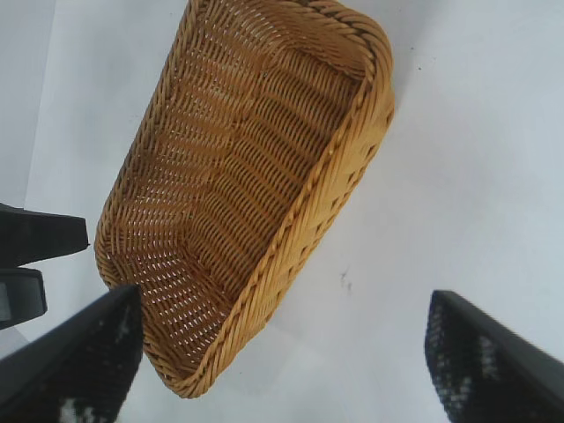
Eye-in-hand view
Tell me by how much the spot at pixel <37, 149> is farther from the camera than the spot at pixel <247, 248>. Answer in centimetres. Format: JSON
Answer: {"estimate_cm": 27.2}
Estimate how far from the lens the spot at pixel <470, 129> is. Answer in centimetres. Format: JSON
Answer: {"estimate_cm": 29.1}
How far away from the viewer does the spot at pixel <326, 382> sit? Answer in centimetres. Format: JSON
Answer: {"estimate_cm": 33.6}
